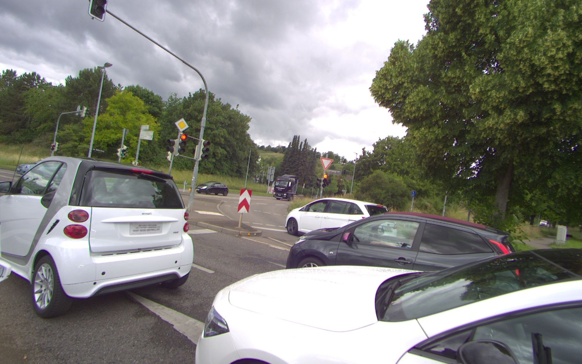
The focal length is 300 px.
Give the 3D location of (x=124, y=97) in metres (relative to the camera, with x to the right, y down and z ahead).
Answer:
(-27.24, -14.42, 48.58)

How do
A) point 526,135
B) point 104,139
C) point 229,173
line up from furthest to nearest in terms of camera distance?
point 229,173, point 104,139, point 526,135

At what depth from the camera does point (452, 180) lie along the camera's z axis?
41.3 ft

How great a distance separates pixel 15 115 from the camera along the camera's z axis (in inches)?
2088

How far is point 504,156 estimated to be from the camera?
8990 mm

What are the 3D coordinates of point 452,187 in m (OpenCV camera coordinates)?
(6.73, -0.09, 12.59)

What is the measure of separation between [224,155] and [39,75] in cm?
3764

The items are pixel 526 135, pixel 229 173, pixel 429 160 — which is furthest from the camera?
pixel 229 173

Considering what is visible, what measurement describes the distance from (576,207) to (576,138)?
11.2 feet

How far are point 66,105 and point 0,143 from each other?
55.8 ft

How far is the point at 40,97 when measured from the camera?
164 feet

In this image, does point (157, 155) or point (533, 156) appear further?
point (157, 155)

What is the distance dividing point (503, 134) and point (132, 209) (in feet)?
28.9

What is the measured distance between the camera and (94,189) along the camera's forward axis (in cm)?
300

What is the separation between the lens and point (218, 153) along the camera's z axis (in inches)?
2254

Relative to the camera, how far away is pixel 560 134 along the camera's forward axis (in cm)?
742

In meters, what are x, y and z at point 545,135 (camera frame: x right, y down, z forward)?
(6.56, -1.37, 7.77)

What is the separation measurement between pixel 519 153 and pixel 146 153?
2080 inches

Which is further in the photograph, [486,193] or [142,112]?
[142,112]

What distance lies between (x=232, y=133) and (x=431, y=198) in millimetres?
42572

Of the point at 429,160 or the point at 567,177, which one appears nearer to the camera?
the point at 567,177

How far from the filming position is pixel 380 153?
142 ft

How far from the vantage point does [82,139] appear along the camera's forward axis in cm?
4679
